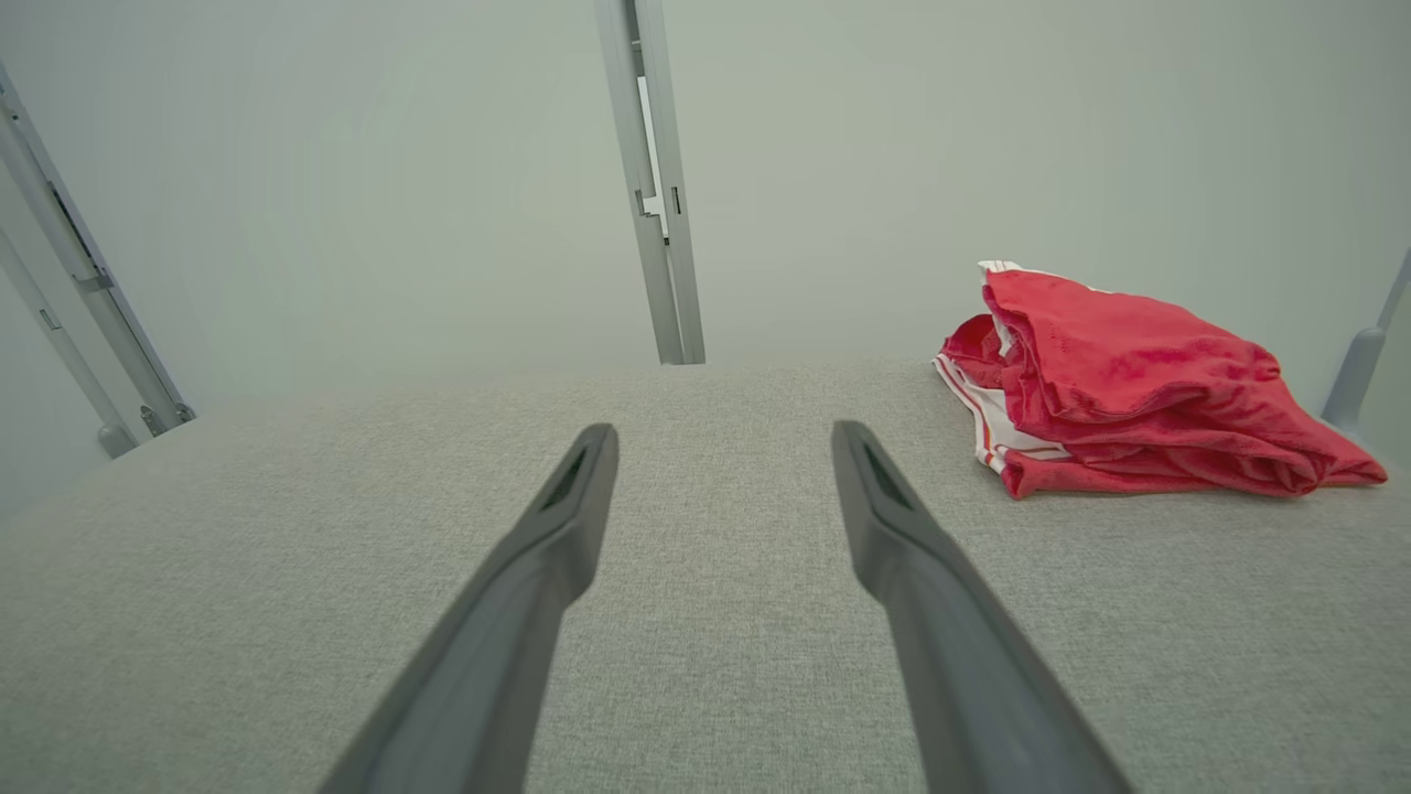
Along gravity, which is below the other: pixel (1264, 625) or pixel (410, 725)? Pixel (1264, 625)
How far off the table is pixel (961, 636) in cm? 15.7 cm
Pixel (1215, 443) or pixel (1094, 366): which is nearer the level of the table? Pixel (1215, 443)
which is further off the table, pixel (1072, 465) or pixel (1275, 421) Pixel (1275, 421)
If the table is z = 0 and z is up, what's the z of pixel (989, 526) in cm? 0.0 cm
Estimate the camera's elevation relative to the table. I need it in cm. 21.8 cm
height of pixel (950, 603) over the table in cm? 15.7 cm
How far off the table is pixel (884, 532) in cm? 15.6 cm
